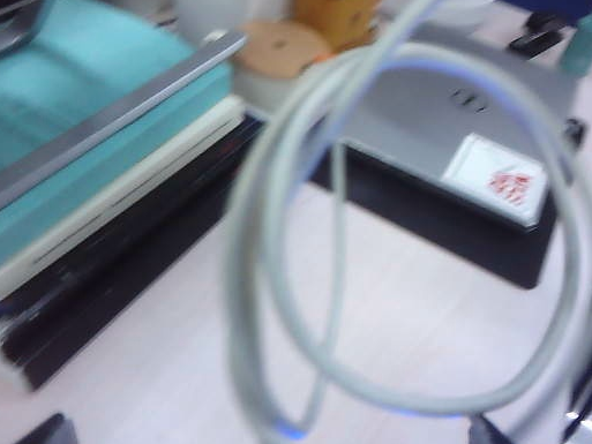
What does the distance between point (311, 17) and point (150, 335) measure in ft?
1.26

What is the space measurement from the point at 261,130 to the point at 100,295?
207 millimetres

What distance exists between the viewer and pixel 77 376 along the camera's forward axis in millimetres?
357

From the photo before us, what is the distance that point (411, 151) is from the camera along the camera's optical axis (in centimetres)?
53.3

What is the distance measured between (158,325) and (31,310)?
0.09m

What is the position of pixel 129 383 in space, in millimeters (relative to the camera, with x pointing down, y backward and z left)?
(108, -357, 111)

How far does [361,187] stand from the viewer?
0.52 meters

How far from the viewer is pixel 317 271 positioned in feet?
1.45

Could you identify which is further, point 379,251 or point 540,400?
point 379,251

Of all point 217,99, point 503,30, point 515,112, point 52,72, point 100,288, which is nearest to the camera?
point 100,288

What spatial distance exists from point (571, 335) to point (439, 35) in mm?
452

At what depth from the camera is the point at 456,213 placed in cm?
50.7

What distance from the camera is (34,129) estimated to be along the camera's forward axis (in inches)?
14.44

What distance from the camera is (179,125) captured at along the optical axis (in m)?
0.42

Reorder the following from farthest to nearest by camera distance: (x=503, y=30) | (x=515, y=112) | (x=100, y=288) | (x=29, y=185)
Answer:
(x=503, y=30) → (x=515, y=112) → (x=100, y=288) → (x=29, y=185)

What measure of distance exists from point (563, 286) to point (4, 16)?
0.52 m

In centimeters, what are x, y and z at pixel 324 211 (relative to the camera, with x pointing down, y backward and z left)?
(-1.0, -49.0, -2.7)

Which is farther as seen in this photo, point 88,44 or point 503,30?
point 503,30

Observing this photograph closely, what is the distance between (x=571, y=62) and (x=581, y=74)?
22 mm

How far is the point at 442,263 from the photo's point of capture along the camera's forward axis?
464 mm

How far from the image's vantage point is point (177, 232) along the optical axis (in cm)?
42.0

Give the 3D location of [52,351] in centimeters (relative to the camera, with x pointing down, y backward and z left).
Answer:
(8.3, -34.5, 15.6)

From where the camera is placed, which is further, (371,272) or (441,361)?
(371,272)
